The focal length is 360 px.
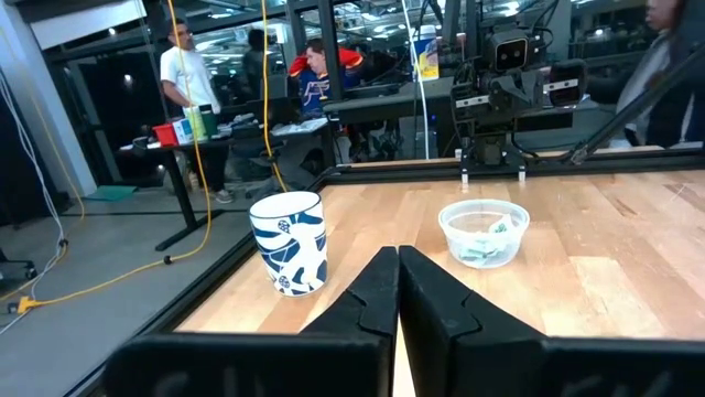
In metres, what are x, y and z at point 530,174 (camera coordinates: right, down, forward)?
(0.343, -0.054, 0.697)

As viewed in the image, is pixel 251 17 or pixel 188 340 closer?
pixel 188 340

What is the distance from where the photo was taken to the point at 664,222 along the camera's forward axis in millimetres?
468

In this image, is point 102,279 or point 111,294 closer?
point 111,294

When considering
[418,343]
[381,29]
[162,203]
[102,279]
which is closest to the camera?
[418,343]

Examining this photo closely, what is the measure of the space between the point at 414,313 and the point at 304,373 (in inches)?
1.99

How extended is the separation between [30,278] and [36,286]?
19.9cm

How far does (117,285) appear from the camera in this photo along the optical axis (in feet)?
7.741

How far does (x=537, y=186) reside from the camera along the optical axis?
2.134 feet

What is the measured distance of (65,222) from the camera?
382.1 centimetres

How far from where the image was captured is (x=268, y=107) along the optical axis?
7.520 ft

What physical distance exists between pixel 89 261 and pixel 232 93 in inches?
78.35

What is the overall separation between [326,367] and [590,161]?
2.587 feet

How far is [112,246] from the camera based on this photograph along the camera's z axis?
3.017 m

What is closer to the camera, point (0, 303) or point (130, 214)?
point (0, 303)

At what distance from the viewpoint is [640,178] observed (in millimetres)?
619

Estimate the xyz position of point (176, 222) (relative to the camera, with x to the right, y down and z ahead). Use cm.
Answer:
(-169.5, 18.9, 335.8)

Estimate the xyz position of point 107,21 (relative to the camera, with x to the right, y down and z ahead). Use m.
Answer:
(-2.586, -1.879, 3.669)

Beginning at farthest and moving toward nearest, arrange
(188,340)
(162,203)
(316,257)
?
1. (162,203)
2. (316,257)
3. (188,340)

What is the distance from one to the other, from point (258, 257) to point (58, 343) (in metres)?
2.041

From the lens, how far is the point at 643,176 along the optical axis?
0.617 m

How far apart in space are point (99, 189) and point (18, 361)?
3.180 metres

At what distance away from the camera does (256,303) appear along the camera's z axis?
0.422 m
